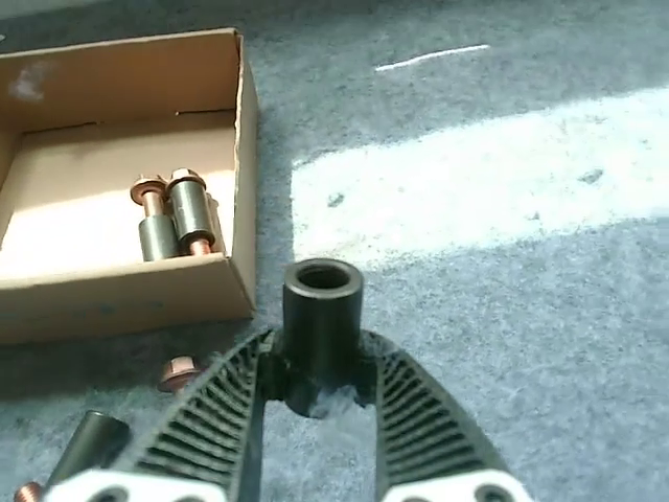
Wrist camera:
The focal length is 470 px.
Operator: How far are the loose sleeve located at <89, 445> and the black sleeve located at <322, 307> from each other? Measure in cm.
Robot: 14.1
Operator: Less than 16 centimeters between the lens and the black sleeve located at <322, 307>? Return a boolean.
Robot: true
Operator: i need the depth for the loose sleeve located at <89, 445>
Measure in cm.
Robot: 18.4
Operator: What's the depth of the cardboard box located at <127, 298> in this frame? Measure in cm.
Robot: 19.9
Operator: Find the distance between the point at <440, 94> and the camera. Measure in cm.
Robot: 30.3
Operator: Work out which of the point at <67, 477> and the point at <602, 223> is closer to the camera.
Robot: point at <67, 477>
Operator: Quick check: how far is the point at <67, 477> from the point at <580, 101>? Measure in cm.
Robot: 32.6
